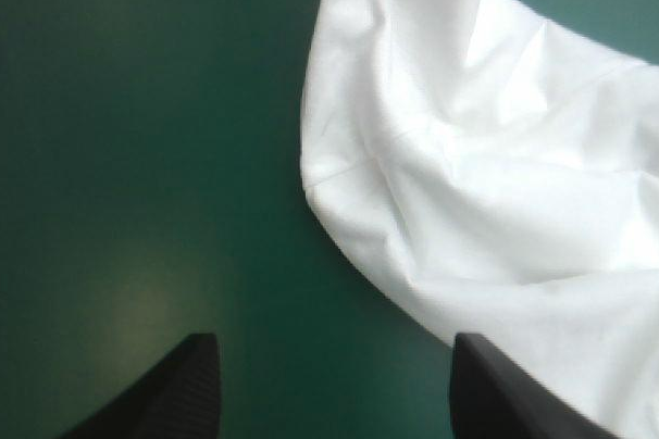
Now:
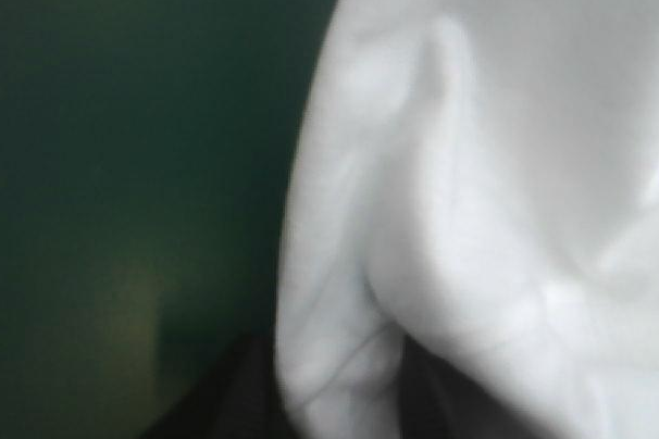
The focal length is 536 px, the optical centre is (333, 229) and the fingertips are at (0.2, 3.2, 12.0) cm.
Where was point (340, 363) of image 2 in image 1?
[337, 171]
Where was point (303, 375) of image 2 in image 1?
[315, 169]
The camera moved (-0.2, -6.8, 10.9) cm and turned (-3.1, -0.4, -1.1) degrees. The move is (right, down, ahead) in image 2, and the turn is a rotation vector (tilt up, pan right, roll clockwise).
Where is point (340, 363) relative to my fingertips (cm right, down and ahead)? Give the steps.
Match in image 1: (337, 171)
Lens distortion: small
With the camera's turn undone = (337, 171) rotated by (3.1, 0.4, 1.1) degrees = (342, 142)
Shift in y = 142 - 363 = -221 px
Pixels from centre = 142 - 229 = -87 px
Depth = (focal length * move down - pixels from centre * move ahead) / shift = (536 * (-6.8) - (-87) * 10.9) / (-221) = (-3644.8 - (-948.3)) / (-221) = -2696.5 / (-221) = 12.2 cm
Right of the camera = (x - centre x) * depth / focal length = (340 - 333) * 12.2 / 536 = 0.2 cm
Down from the camera = (y - centre y) * depth / focal length = (363 - 229) * 12.2 / 536 = 3.0 cm
Offset = (right, down, depth) - fingertips = (0.2, 3.0, 12.2) - (0.2, 3.2, 12.0) = (0.0, -0.2, 0.2) cm
If I closed now, would that point be between the fingertips? yes
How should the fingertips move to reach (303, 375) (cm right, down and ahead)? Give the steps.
Match in image 1: (315, 169)
Lens distortion: small
With the camera's turn undone = (315, 169) rotated by (3.1, 0.4, 1.1) degrees = (320, 139)
Shift in y = 139 - 375 = -236 px
Pixels from centre = 139 - 229 = -90 px
Depth = (focal length * move down - pixels from centre * move ahead) / shift = (536 * (-6.8) - (-90) * 10.9) / (-236) = (-3644.8 - (-981)) / (-236) = -2663.8 / (-236) = 11.3 cm
Right of the camera = (x - centre x) * depth / focal length = (303 - 333) * 11.3 / 536 = -0.6 cm
Down from the camera = (y - centre y) * depth / focal length = (375 - 229) * 11.3 / 536 = 3.1 cm
Offset = (right, down, depth) - fingertips = (-0.6, 3.1, 11.3) - (0.2, 3.2, 12.0) = (-0.8, -0.1, -0.7) cm
If I closed now, would that point be between the fingertips? yes
